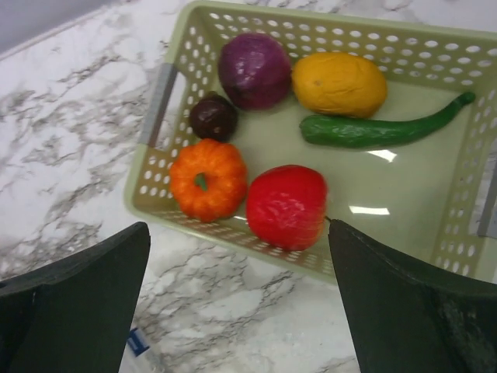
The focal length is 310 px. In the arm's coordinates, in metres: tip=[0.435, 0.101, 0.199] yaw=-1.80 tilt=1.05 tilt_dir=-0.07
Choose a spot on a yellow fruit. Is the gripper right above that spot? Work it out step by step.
Yellow fruit: at (337, 83)
Where the gripper would land: (278, 231)
Gap right in the picture ≈ 0.055 m
Gap up in the picture ≈ 0.126 m
Picture right, in the arm's axes = (cos(yaw), sin(yaw)) = (cos(-1.80), sin(-1.80)) = (-0.227, -0.974)
Picture up, in the arm's axes = (-sin(yaw), cos(yaw)) = (0.974, -0.227)
Move = gap right × picture right + gap up × picture up = 0.055 × (-0.227, -0.974) + 0.126 × (0.974, -0.227) = (0.110, -0.082) m
Goal = tip + move = (0.435, 0.101) + (0.110, -0.082) = (0.545, 0.019) m
Length of the move = √(0.110² + (-0.082)²) = 0.137 m
Lined up (within 0.02 m)? 0.137 ≥ 0.02, so no
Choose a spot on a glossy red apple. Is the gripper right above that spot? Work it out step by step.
Glossy red apple: at (287, 196)
Where the gripper would land: (278, 231)
Gap right in the picture ≈ 0.010 m
Gap up in the picture ≈ 0.029 m
Picture right, in the arm's axes = (cos(yaw), sin(yaw)) = (cos(-1.80), sin(-1.80)) = (-0.227, -0.974)
Picture up, in the arm's axes = (-sin(yaw), cos(yaw)) = (0.974, -0.227)
Move = gap right × picture right + gap up × picture up = 0.010 × (-0.227, -0.974) + 0.029 × (0.974, -0.227) = (0.026, -0.016) m
Goal = tip + move = (0.435, 0.101) + (0.026, -0.016) = (0.461, 0.085) m
Length of the move = √(0.026² + (-0.016)²) = 0.031 m
Lined up (within 0.02 m)? 0.031 ≥ 0.02, so no
